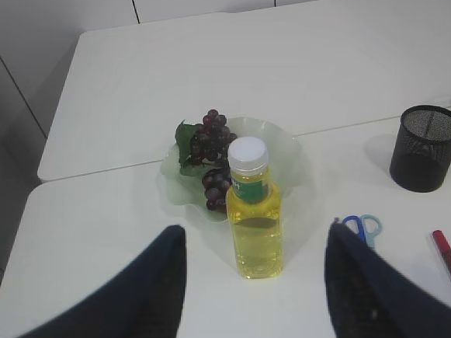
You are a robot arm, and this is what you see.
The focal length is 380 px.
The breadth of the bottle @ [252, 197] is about 5.8 cm.
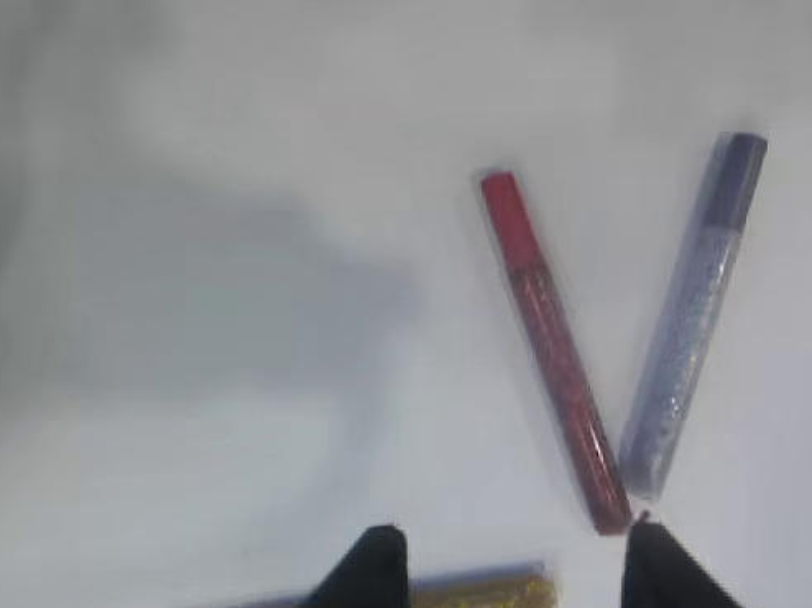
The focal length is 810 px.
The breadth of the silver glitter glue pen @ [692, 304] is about 1.7 cm.
